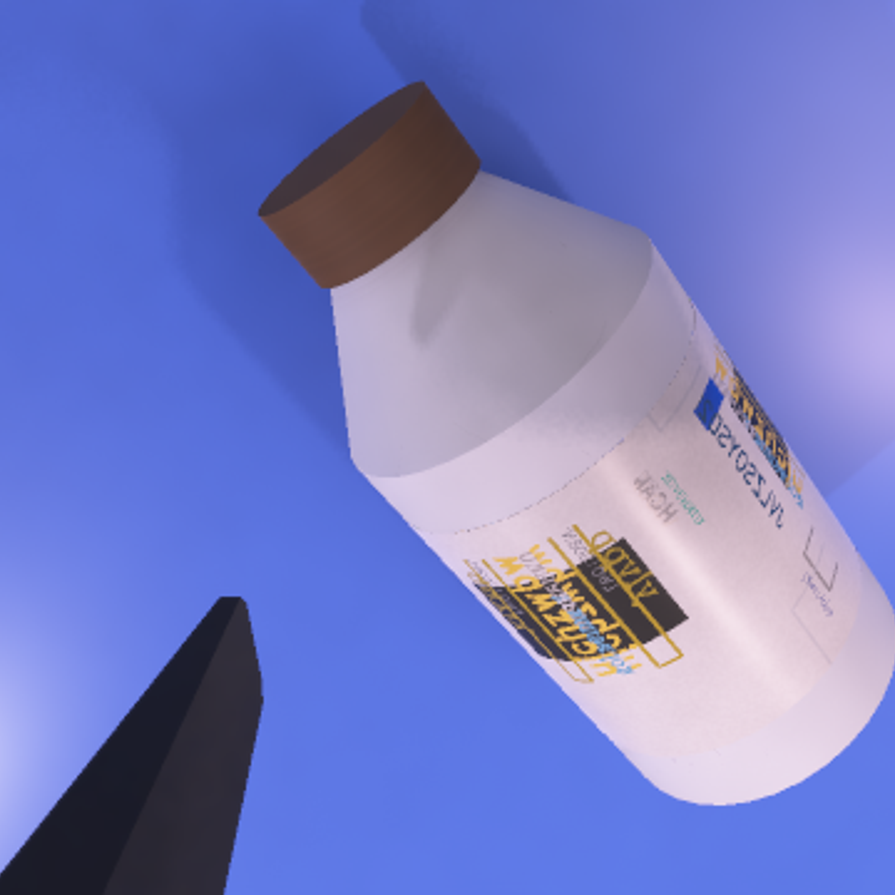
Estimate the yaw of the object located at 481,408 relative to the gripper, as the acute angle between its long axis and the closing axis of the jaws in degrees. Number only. 56
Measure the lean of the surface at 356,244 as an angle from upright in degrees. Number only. 72
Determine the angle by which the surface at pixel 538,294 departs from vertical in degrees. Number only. 46
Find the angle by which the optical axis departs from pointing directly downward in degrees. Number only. 27
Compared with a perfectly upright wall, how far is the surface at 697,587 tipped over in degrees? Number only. 79
